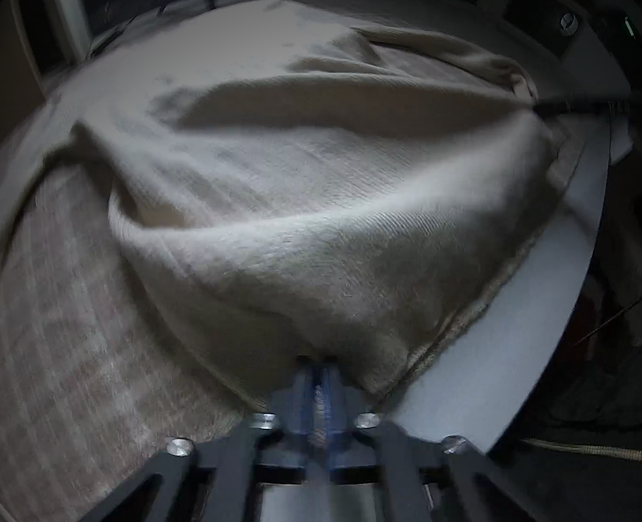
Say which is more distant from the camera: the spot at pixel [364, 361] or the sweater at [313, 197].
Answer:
Of the spot at pixel [364, 361] and the sweater at [313, 197], the one sitting further away is the sweater at [313, 197].
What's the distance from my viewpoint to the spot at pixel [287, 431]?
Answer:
The spot at pixel [287, 431] has a depth from the camera of 0.068 m.
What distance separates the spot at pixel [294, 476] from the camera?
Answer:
Relative to the camera, the spot at pixel [294, 476] sits at a depth of 0.058 m.
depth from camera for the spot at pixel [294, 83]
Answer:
The distance between the lens and the spot at pixel [294, 83] is 0.158 m.
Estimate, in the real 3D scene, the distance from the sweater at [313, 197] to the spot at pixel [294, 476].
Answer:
The vector from the sweater at [313, 197] to the spot at pixel [294, 476] has a length of 0.120 m.
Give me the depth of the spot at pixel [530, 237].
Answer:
The estimated depth of the spot at pixel [530, 237] from the camera is 0.154 m.
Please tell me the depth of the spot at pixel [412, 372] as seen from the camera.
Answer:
The distance between the lens and the spot at pixel [412, 372] is 0.121 m.
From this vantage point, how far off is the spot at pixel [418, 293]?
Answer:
The estimated depth of the spot at pixel [418, 293] from the camera is 0.117 m.
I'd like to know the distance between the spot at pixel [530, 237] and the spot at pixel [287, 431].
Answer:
The distance from the spot at pixel [530, 237] to the spot at pixel [287, 431] is 0.184 m.
